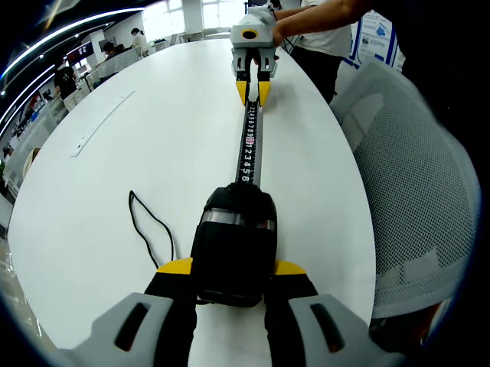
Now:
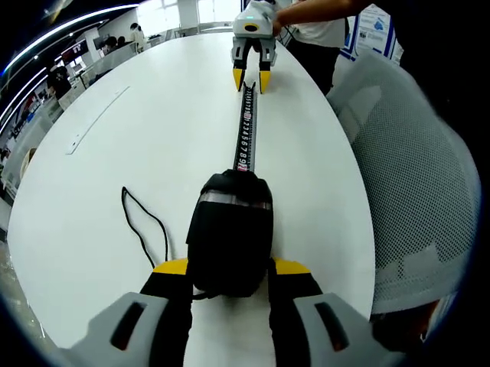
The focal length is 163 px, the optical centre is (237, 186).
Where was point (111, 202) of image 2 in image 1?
[116, 205]
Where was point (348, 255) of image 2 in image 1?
[349, 261]
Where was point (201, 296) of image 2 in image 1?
[205, 302]
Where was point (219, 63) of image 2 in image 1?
[224, 70]
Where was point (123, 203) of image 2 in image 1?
[130, 207]
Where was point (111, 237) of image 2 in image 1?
[116, 239]
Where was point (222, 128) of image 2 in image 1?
[227, 135]
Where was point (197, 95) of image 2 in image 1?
[203, 103]
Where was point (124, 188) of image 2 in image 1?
[131, 192]
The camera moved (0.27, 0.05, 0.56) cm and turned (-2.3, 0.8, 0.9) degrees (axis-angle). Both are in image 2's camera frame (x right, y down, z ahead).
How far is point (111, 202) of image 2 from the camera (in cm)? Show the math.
Same point in image 1: (116, 205)
Lens distortion: too large to triangulate
Depth by eye ≈ 16.7 cm
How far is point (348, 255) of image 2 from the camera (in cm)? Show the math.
Same point in image 1: (349, 261)
Lens distortion: too large to triangulate
Depth by eye ≈ 13.6 cm
